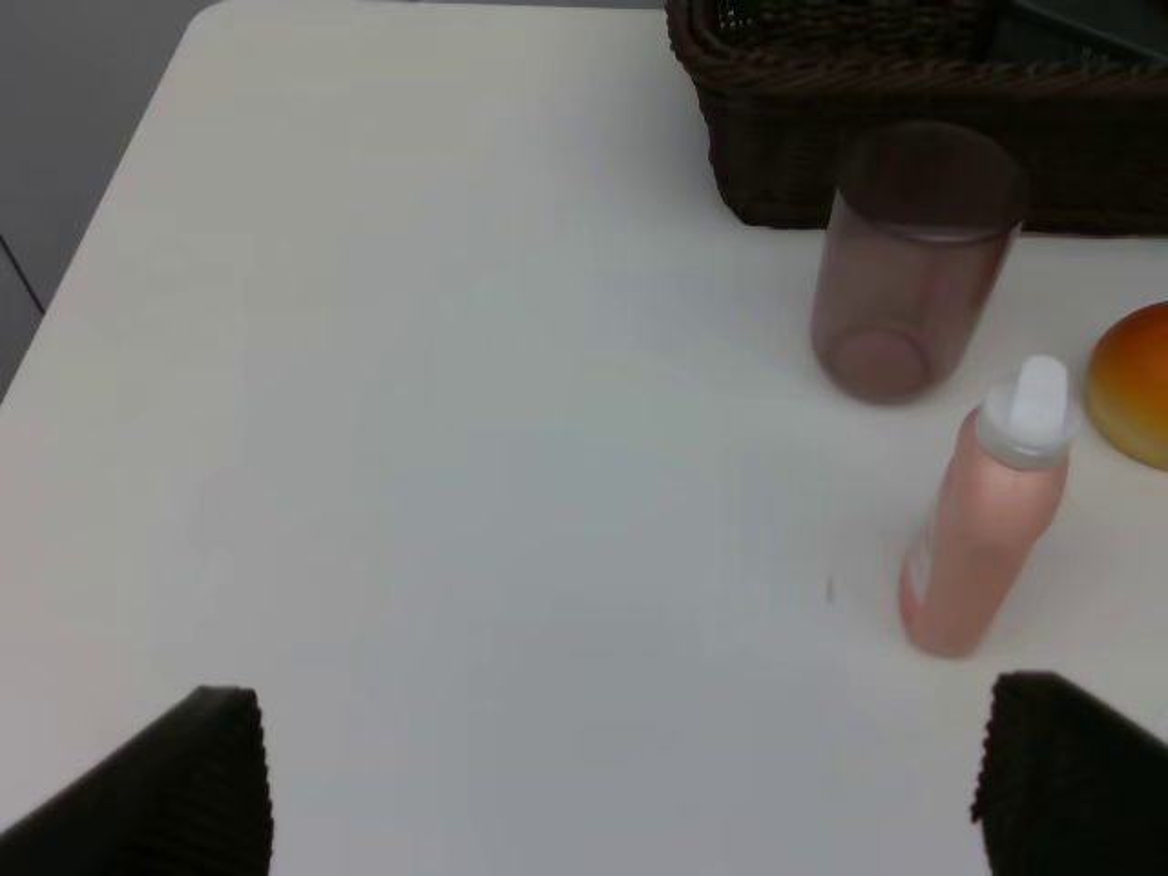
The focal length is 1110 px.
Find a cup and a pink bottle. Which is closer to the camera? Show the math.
Cup: pixel (909, 254), depth ≈ 39.4 cm
Pink bottle: pixel (984, 519), depth ≈ 33.6 cm
Depths: 33.6 < 39.4
Closer to the camera: pink bottle
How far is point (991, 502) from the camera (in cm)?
33.3
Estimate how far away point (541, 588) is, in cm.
42.1
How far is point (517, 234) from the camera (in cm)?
53.1
